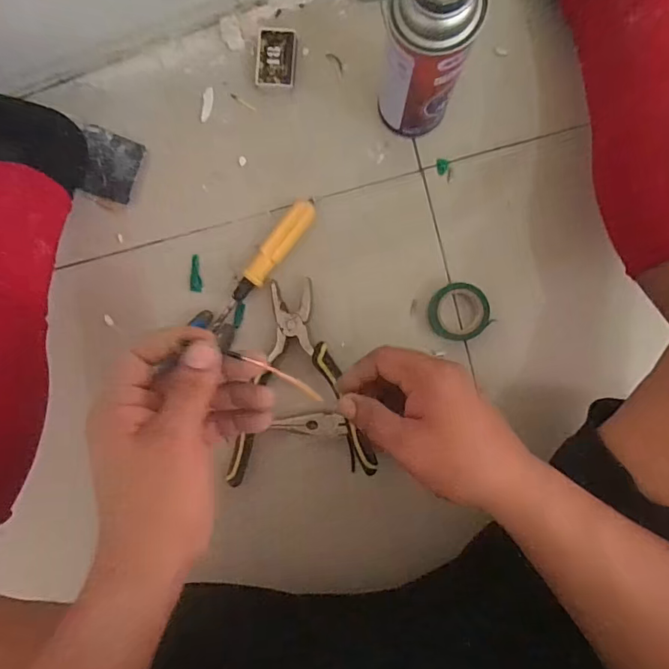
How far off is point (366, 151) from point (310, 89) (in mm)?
83

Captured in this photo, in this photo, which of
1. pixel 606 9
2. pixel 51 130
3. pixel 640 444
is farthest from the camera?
pixel 51 130

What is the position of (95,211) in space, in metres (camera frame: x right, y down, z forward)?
(-0.242, -0.124, 0.492)

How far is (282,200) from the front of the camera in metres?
0.492

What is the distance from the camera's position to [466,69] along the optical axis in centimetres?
47.4

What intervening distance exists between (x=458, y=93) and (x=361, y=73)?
0.098m

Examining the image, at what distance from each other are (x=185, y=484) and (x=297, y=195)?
12.73 inches

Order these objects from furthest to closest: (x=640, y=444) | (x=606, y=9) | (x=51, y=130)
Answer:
(x=51, y=130), (x=606, y=9), (x=640, y=444)

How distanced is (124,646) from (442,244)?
0.406 metres

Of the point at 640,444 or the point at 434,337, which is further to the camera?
the point at 434,337

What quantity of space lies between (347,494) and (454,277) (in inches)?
9.51

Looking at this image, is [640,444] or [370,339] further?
[370,339]

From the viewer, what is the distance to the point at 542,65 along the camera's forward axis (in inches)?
18.61

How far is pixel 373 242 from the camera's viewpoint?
48.6 cm

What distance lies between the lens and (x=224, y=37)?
47.7 centimetres

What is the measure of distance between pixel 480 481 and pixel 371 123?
35.6 centimetres

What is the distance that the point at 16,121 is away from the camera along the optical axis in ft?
1.466

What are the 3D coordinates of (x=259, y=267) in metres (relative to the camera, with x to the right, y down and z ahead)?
(-0.074, -0.066, 0.475)

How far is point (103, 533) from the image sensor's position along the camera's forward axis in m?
0.252

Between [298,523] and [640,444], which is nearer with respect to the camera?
[640,444]

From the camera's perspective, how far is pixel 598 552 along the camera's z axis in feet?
0.933

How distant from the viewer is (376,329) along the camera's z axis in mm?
488

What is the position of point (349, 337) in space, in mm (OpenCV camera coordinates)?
(16, 3, 490)
